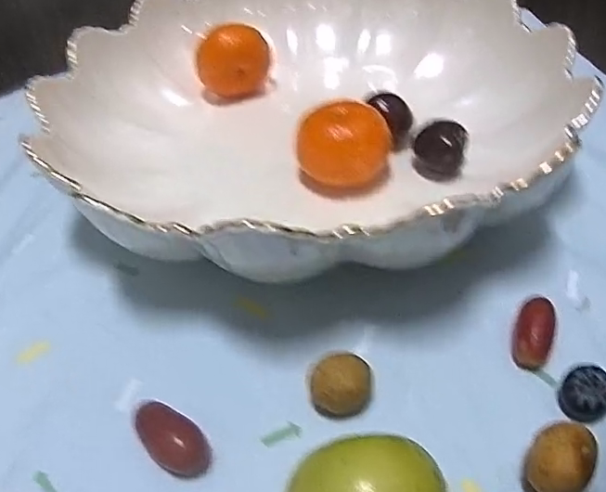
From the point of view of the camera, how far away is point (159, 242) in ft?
0.67

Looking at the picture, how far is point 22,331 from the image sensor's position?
0.787ft

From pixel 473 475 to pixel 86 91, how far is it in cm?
28.0

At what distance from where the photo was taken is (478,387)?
20.6 cm

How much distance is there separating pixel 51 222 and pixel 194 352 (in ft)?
0.43

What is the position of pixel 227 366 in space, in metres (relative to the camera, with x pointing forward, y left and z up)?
(0.221, 0.030, -0.047)

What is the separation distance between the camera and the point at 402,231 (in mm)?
185

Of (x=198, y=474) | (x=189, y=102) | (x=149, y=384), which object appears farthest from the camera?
(x=189, y=102)

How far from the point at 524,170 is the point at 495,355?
0.09 meters

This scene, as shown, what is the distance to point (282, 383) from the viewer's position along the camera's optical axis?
0.701ft

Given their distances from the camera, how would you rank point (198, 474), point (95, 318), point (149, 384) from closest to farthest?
point (198, 474), point (149, 384), point (95, 318)

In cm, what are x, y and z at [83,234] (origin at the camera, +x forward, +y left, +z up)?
(28.5, 11.5, 0.9)

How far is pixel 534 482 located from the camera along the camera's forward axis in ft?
0.54

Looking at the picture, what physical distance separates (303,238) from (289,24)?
25.0 cm

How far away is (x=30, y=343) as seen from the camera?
9.25 inches

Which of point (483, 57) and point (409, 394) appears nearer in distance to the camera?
point (409, 394)

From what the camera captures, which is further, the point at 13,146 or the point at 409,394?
the point at 13,146

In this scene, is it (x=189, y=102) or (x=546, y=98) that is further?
(x=189, y=102)

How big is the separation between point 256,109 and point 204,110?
3.3 cm

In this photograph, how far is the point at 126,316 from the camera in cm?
24.3

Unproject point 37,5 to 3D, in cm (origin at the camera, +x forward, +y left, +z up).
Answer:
(50.9, 26.5, 26.1)

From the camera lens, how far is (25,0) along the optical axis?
0.50 metres

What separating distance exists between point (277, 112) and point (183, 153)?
6.4 centimetres
